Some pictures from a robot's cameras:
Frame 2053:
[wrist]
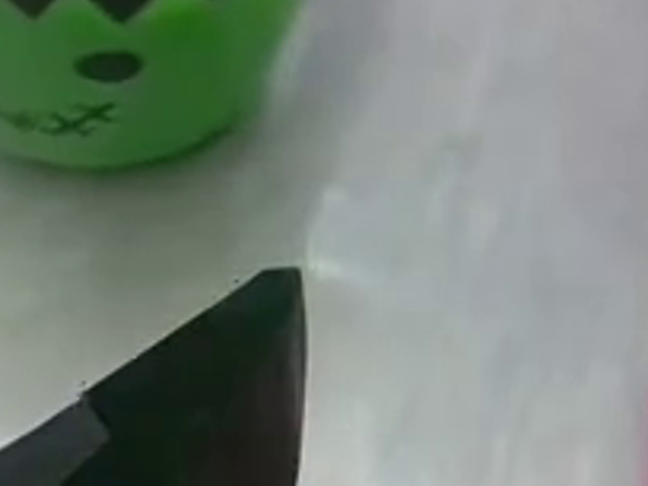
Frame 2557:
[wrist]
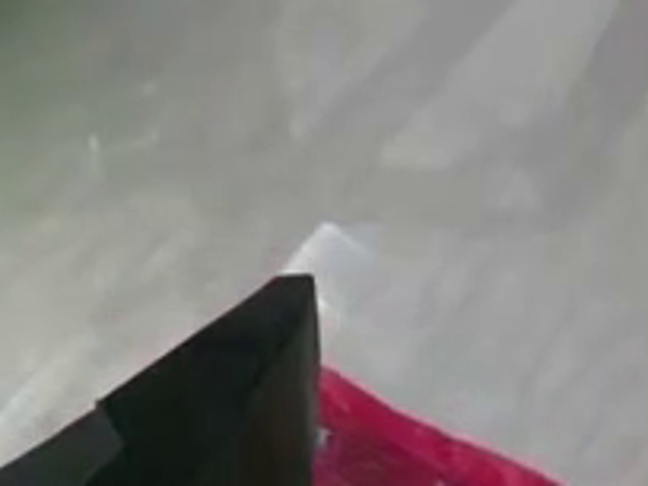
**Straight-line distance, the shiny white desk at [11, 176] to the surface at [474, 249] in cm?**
approximately 14 centimeters

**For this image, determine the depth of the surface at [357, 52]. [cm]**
approximately 36 centimeters

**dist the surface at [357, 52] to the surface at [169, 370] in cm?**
approximately 29 centimeters

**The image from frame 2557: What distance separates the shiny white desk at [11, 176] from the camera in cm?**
approximately 30 centimeters

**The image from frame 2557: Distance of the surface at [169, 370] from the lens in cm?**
approximately 8 centimeters

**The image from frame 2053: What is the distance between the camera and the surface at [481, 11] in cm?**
approximately 37 centimeters

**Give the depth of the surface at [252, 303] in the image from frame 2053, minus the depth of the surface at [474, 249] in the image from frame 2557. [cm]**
-23 centimeters

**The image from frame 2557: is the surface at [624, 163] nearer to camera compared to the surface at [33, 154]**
no

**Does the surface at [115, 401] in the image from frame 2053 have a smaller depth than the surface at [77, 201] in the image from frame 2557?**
yes

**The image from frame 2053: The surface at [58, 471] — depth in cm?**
approximately 7 centimeters

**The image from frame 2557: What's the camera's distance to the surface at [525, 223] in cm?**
approximately 34 centimeters

